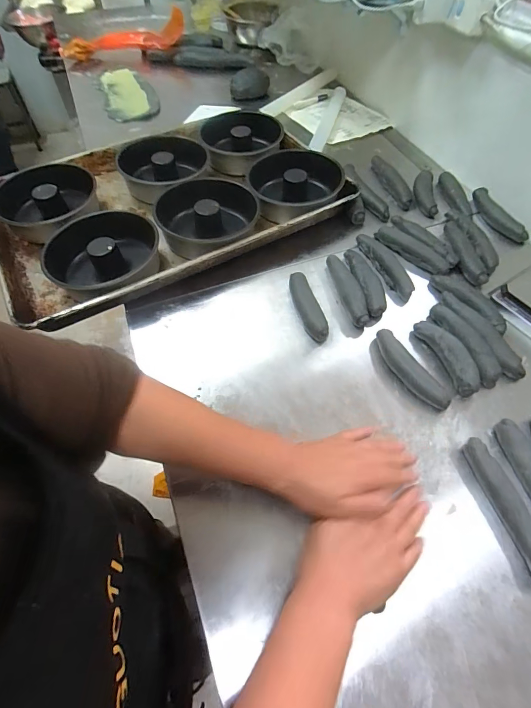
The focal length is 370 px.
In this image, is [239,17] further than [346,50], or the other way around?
[239,17]

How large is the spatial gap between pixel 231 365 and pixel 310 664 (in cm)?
32.5

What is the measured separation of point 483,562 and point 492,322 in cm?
30.9

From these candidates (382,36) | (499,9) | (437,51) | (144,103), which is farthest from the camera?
(144,103)

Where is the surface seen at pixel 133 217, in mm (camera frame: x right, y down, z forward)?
(-216, -226, 591)

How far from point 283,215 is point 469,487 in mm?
501

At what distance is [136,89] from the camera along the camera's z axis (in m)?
0.947

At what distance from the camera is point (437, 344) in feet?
1.691

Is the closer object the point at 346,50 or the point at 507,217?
the point at 507,217

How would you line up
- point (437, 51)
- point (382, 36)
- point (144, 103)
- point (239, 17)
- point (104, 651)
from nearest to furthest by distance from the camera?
point (104, 651) < point (437, 51) < point (382, 36) < point (144, 103) < point (239, 17)

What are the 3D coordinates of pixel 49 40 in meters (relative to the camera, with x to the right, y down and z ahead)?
(-0.828, -1.207, 1.352)

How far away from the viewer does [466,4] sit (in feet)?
1.913

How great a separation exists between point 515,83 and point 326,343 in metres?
0.558

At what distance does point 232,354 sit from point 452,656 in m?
0.393

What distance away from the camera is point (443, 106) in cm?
78.4

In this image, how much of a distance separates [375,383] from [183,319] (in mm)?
291

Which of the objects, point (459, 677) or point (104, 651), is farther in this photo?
point (459, 677)

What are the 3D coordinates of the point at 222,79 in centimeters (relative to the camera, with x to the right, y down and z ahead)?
(-12.6, -80.3, 103.8)

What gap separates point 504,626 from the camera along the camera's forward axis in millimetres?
368

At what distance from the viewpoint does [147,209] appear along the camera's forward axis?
69.0 centimetres

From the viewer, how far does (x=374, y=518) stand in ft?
1.208

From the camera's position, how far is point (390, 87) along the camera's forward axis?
2.912 ft

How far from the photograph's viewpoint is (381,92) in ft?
2.996
